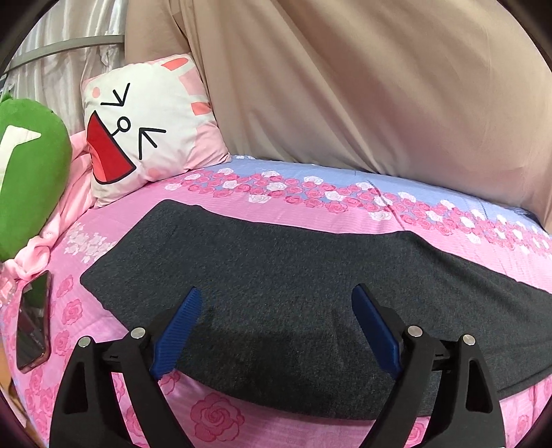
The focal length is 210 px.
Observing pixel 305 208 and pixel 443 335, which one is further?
pixel 305 208

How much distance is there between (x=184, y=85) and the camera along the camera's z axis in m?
0.407

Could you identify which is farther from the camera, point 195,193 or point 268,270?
point 195,193

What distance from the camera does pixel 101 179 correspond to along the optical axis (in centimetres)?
35.3

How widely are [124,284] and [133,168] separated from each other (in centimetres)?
35.3

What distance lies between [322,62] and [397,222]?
0.350 m

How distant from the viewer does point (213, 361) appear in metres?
0.121

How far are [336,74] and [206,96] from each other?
349 mm

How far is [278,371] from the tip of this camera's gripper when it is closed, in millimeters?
60

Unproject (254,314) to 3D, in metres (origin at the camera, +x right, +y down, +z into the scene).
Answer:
(-0.019, 0.066, 0.160)

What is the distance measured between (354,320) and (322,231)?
0.152 m

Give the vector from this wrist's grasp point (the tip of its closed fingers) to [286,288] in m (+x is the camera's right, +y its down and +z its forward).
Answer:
(0.008, 0.017, 0.055)

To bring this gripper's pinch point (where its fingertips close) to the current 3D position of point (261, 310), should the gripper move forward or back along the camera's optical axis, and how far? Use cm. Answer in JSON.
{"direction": "forward", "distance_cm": 3.3}

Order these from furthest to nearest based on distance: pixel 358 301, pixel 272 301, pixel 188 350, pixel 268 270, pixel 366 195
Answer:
pixel 366 195 > pixel 268 270 > pixel 272 301 > pixel 188 350 > pixel 358 301

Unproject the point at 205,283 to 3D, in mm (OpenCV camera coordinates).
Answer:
(-64, 47, 179)

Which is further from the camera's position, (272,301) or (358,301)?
(272,301)

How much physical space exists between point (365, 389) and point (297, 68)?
1.707 feet

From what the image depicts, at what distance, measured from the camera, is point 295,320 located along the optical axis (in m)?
0.158

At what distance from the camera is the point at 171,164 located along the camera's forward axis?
1.483ft

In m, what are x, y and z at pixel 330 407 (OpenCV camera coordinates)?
(0.036, 0.118, 0.102)

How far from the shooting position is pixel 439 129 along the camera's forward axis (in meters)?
0.304

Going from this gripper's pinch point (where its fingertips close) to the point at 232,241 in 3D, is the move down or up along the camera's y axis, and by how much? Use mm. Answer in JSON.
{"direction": "up", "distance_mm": 24}

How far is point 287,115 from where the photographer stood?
0.451 metres

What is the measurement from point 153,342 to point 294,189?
0.369 meters

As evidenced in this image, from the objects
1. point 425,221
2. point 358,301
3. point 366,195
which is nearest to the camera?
point 358,301

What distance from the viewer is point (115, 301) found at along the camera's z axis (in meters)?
0.137

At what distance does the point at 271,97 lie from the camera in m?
0.428
